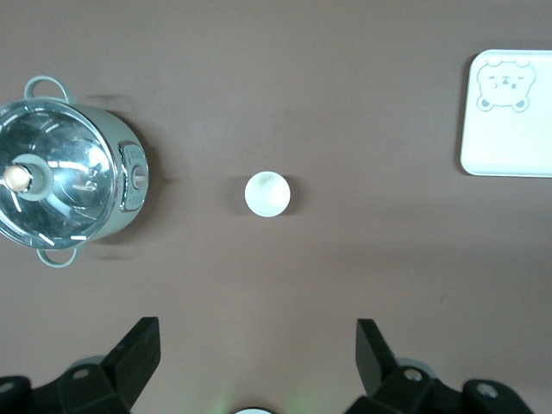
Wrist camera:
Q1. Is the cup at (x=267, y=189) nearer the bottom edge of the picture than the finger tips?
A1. No.

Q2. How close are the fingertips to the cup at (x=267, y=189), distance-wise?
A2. Looks like 41.6 centimetres.

